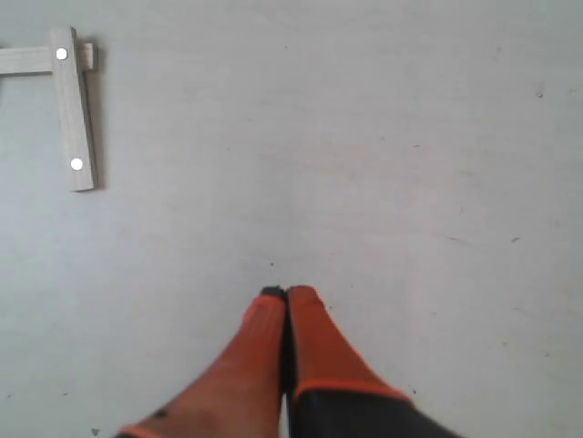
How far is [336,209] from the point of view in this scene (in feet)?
0.939

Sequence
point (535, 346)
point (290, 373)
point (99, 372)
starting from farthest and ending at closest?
1. point (99, 372)
2. point (535, 346)
3. point (290, 373)

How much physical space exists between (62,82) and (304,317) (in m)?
0.276

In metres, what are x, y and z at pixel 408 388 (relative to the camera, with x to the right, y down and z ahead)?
(0.071, 0.113, 0.272)

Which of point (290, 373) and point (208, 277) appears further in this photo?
point (208, 277)

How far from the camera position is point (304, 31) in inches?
11.76

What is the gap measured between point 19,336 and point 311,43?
0.906ft

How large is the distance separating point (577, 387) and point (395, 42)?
23.3 centimetres

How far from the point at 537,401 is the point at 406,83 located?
8.08 inches

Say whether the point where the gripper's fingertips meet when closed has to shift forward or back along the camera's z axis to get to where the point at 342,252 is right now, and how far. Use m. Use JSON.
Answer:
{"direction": "forward", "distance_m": 0.163}

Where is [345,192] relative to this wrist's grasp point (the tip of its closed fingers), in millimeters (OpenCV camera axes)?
(36, -37, 166)

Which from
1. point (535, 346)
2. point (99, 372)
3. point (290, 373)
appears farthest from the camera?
point (99, 372)

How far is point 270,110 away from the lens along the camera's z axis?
297mm

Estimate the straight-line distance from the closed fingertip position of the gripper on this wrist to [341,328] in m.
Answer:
0.170

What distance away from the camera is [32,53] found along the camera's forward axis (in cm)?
31.0

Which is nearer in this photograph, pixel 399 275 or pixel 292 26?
pixel 399 275

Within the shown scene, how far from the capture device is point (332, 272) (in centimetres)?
28.3

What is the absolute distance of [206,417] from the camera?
2.46 inches

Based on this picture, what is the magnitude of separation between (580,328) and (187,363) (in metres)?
0.239

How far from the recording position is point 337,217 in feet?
0.937

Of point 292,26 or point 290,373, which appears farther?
point 292,26

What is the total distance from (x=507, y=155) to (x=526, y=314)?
3.75 inches

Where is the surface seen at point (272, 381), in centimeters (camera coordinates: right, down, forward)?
(-0.3, 3.0, 7.5)

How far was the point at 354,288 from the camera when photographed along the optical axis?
0.921ft

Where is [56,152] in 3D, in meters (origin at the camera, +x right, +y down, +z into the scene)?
(-0.161, -0.033, 0.311)

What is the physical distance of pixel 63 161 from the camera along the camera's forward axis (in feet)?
1.016

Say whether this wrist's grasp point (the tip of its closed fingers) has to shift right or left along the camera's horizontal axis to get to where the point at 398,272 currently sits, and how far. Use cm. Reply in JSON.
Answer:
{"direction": "right", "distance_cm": 6.8}
